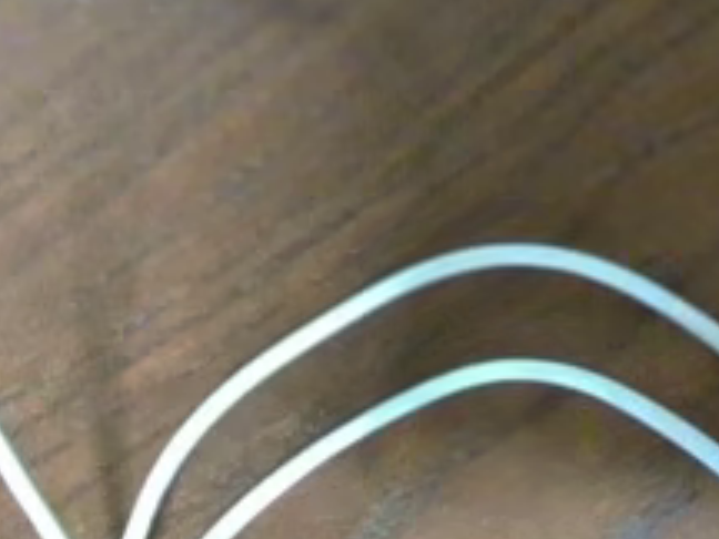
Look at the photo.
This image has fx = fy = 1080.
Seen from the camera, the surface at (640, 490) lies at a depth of 14.5 centimeters.
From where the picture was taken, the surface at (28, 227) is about 19.2 centimeters away.
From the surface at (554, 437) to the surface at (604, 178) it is 3.8 centimeters.
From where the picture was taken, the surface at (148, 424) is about 17.8 centimeters away.
